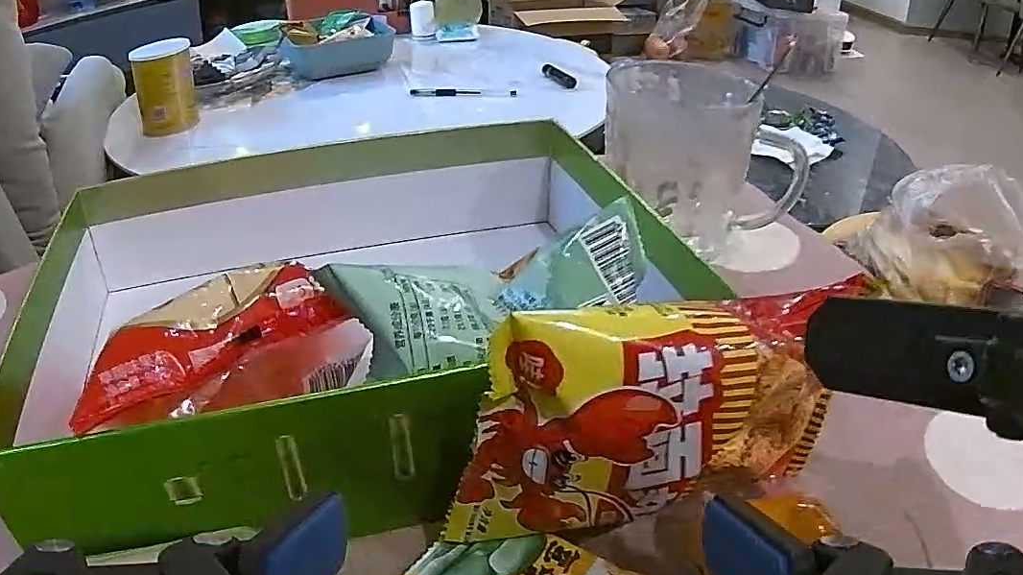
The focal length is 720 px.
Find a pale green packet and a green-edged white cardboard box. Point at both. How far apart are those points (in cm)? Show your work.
Pale green packet: at (432, 319), depth ≈ 23.9 cm
Green-edged white cardboard box: at (480, 193), depth ≈ 41.7 cm
Difference in the image plane ≈ 7.7 cm
Depth difference = 41.7 - 23.9 = 17.8 cm
Straight-line distance = √(difference in the image plane² + depth difference²) = √(7.7² + 17.8²) = 19.4 cm
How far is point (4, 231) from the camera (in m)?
0.497
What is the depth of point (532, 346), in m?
0.180
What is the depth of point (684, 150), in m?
0.359
